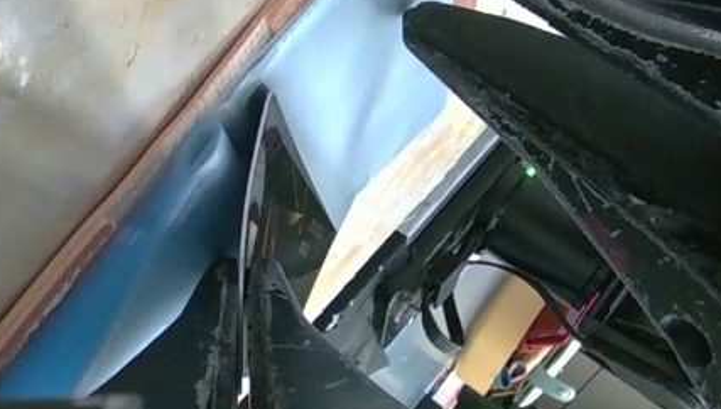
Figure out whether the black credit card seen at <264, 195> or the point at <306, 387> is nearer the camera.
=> the point at <306, 387>
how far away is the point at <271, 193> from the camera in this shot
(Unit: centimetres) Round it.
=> 15 centimeters
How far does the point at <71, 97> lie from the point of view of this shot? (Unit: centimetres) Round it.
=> 9 centimeters
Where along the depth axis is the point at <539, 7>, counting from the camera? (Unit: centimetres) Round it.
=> 13 centimeters
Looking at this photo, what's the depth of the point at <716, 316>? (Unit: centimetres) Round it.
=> 13 centimeters
